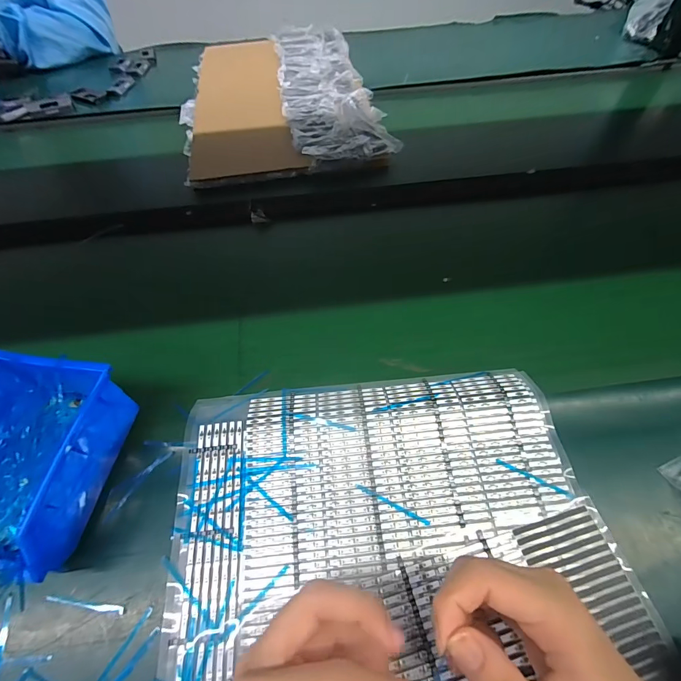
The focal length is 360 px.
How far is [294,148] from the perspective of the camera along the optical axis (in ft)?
1.81

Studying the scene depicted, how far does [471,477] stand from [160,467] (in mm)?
255

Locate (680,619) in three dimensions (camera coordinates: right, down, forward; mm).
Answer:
(227, 186, 242)

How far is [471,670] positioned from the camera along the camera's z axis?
170mm

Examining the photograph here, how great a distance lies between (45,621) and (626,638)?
1.291ft

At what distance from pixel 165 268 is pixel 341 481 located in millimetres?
341

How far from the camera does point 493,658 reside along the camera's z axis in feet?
0.56

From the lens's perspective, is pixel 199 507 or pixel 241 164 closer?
pixel 199 507

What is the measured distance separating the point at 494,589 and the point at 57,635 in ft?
0.95

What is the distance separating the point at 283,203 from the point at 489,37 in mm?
700

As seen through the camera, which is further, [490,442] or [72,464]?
[490,442]

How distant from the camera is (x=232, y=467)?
29.7 centimetres

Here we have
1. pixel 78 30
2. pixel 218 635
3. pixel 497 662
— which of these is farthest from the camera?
pixel 78 30

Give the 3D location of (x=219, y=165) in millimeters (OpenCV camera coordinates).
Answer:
(-180, -260, 540)

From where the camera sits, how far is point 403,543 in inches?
10.53

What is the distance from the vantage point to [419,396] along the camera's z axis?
1.065 ft

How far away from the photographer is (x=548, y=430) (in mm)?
308

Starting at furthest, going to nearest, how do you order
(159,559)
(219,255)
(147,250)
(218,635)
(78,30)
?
(78,30) → (219,255) → (147,250) → (159,559) → (218,635)

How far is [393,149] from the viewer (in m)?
0.54

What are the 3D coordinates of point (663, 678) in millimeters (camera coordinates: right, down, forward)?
(205, 214, 229)

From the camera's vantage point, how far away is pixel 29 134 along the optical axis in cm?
69.0

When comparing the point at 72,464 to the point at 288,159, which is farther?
the point at 288,159

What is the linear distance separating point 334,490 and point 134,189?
0.99 meters
